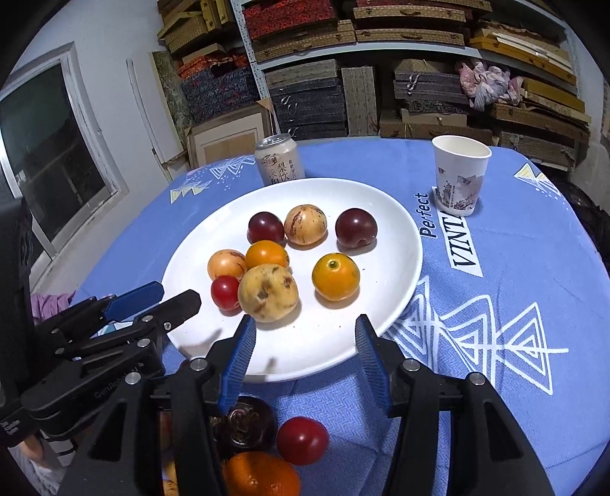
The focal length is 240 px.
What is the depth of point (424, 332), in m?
0.151
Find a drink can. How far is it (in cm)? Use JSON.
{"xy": [279, 160], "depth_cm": 29.8}
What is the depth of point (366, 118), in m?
1.044
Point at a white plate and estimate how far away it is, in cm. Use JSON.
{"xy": [381, 275], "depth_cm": 19.5}
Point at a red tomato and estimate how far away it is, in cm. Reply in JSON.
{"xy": [225, 292], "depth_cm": 19.0}
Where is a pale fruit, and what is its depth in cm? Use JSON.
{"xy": [268, 293], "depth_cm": 16.0}
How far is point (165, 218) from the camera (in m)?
0.414
